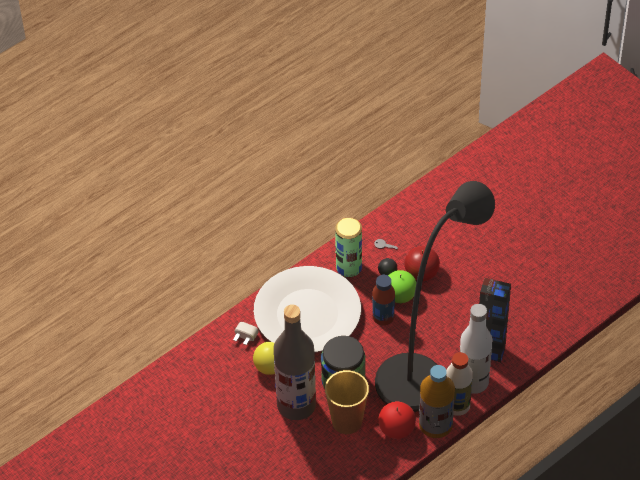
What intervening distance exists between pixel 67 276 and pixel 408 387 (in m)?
1.411

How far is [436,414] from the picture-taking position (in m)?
3.759

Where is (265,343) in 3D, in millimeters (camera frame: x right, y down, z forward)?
(-106, 201, 3897)

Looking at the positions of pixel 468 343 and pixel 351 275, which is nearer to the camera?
pixel 468 343

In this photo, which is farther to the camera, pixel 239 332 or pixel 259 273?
pixel 259 273

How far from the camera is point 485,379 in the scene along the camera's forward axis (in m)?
3.861

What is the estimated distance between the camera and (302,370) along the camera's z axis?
3.729 metres

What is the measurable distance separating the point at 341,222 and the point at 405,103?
4.688ft

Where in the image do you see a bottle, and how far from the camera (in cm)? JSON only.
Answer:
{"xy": [436, 403], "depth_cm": 373.0}

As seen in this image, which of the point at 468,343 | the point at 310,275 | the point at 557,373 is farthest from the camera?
the point at 557,373

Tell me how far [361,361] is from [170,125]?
1668 millimetres

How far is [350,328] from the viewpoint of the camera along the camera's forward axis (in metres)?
3.964

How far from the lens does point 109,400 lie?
12.763 ft

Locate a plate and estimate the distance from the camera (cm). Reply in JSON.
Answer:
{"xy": [316, 301], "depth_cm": 402.5}

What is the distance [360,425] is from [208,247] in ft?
4.368

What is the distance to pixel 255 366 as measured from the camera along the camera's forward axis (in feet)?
12.792

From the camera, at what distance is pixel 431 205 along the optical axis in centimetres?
418.0

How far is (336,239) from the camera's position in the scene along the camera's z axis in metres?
3.991

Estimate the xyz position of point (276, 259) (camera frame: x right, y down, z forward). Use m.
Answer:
(-0.109, 0.049, 5.040)
